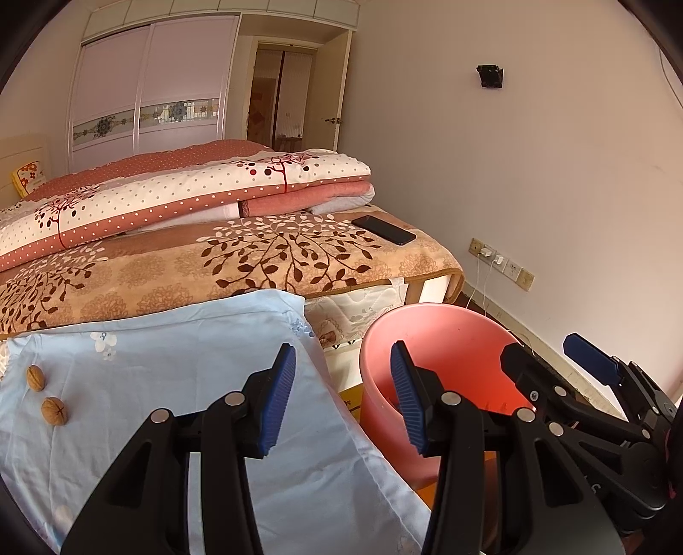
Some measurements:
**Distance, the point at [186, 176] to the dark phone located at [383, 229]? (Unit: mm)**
484 millimetres

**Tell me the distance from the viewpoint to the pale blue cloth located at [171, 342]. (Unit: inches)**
10.7 inches

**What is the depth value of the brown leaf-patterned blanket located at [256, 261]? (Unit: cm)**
45.1 centimetres

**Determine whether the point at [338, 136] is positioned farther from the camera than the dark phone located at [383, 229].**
yes

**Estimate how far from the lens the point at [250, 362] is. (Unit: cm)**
28.0 centimetres

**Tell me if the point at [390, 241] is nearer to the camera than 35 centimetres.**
no

